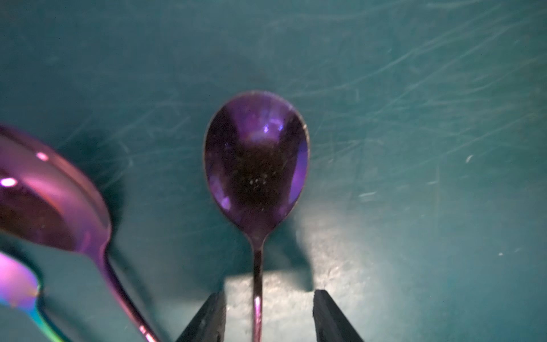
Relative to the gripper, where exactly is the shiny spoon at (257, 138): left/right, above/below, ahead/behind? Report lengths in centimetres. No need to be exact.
1 to the left, then 7 up, then 1 forward
